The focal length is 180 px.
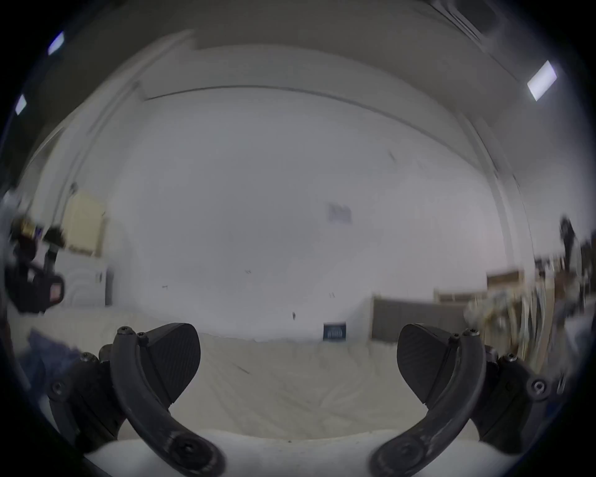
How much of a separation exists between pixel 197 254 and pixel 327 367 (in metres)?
1.095

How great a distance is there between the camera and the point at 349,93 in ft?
5.862

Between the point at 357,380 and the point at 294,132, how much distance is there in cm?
194.0

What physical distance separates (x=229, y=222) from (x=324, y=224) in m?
0.727

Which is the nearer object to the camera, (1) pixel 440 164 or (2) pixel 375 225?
(2) pixel 375 225

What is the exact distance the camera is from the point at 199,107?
1.438 metres

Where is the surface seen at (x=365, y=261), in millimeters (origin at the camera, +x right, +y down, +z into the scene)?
(550, 178, 1356)

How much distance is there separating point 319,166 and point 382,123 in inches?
54.00

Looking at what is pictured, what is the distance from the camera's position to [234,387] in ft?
1.433

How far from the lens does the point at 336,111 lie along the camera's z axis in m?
1.763

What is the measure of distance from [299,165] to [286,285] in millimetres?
999

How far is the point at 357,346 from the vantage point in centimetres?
100.4

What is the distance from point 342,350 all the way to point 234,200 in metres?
1.297

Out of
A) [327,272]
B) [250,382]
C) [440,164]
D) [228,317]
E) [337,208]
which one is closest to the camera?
[250,382]

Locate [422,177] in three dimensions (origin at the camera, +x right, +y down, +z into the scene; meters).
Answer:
(1.542, -0.760, 1.745)

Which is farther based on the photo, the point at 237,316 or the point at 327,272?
the point at 327,272

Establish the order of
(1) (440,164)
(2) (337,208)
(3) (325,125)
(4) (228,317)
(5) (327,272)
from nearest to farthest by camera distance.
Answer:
(4) (228,317) → (5) (327,272) → (2) (337,208) → (3) (325,125) → (1) (440,164)

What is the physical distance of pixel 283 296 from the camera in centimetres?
118.3

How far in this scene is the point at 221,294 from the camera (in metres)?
1.104

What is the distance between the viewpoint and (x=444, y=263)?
4.980 ft

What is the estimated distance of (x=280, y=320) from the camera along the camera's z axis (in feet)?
3.718

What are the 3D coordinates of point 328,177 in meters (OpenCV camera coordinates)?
(0.268, -0.546, 1.484)

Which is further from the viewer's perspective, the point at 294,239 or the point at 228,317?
the point at 294,239
